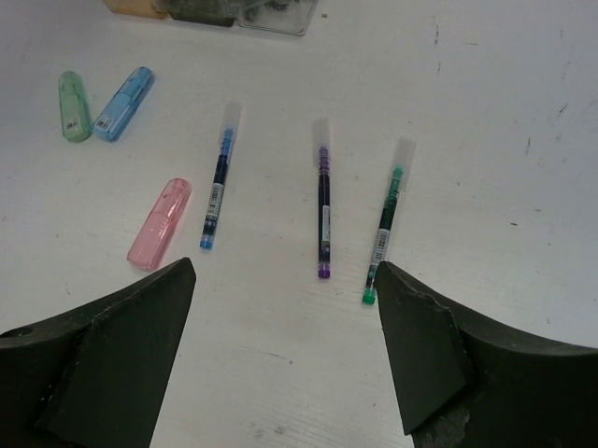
| L/R of the purple pen near (323, 201) w.r.t. gripper | right |
| the green pen near (385, 224) vs the pink highlighter near (160, 223) nearest fingers | green pen |
| the blue pen near (218, 191) lateral side | left |
| TCP to the purple pen near (323, 201) along tool axis (centimeters) | 12.7 |
